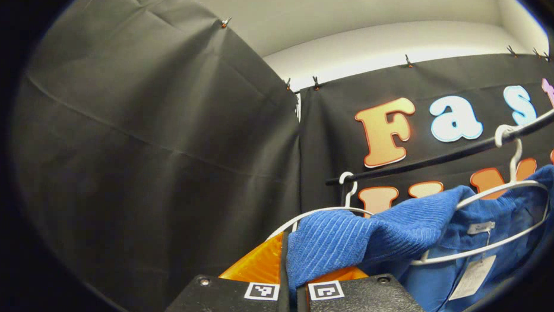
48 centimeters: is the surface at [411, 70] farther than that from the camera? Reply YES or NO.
YES
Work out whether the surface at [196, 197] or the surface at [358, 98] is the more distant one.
the surface at [358, 98]
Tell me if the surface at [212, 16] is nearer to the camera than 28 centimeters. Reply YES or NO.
NO
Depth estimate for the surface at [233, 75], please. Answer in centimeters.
65.9 centimeters
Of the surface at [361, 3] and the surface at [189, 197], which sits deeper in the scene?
the surface at [361, 3]
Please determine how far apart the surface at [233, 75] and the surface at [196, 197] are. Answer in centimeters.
50.9 centimeters
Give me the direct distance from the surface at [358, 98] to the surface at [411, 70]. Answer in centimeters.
33.8 centimeters
